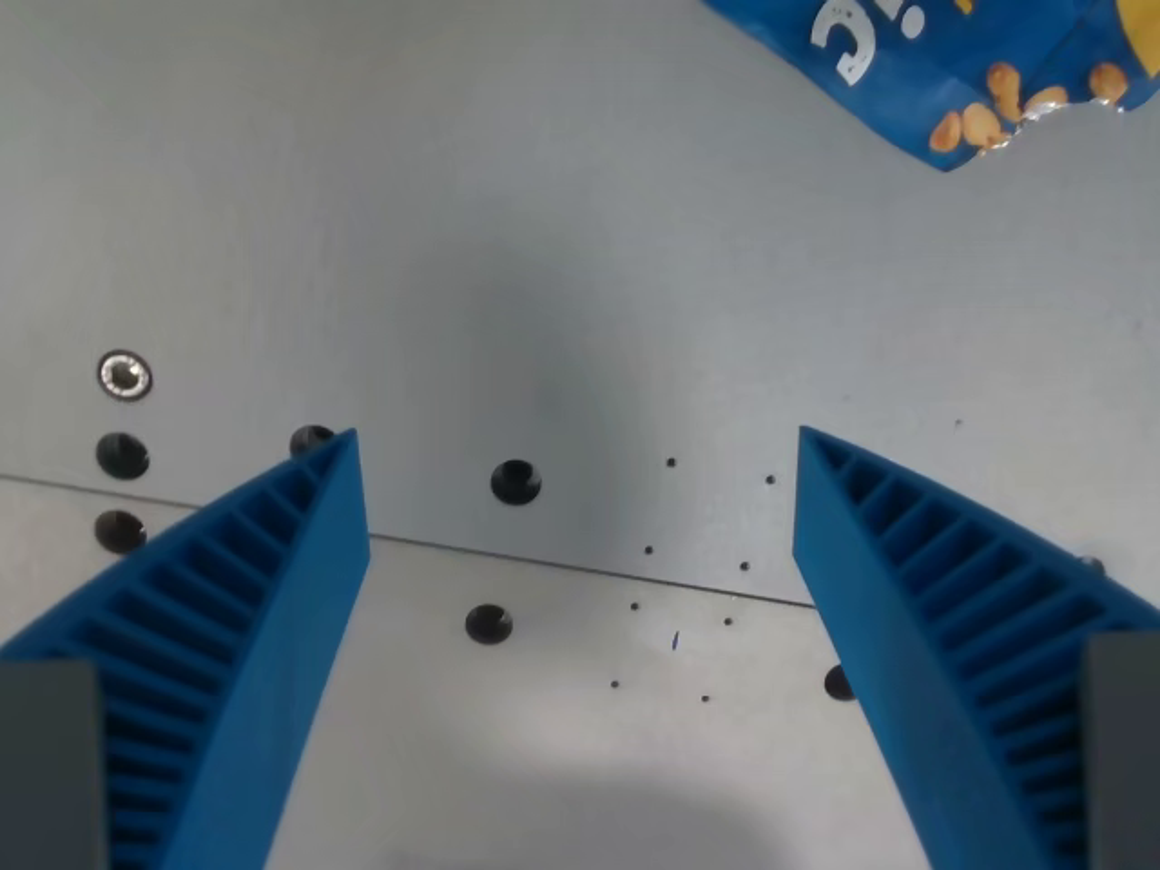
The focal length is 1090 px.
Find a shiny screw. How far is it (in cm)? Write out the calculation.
Position in the image: (124, 376)
Opposite edges: (104, 356), (143, 395)
Size in the image = √((143 - 104)² + (395 - 356)²) = 55 px
True size ≈ 1.8 cm
Depth = focal length × true size / size in the image = 1090 × 1.8 / 55 = 35.7 cm
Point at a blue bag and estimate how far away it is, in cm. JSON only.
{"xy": [925, 75], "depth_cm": 30.5}
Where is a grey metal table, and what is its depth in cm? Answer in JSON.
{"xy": [544, 220], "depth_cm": 34.7}
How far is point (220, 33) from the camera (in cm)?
32.3
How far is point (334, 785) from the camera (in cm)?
44.9
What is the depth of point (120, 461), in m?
0.38
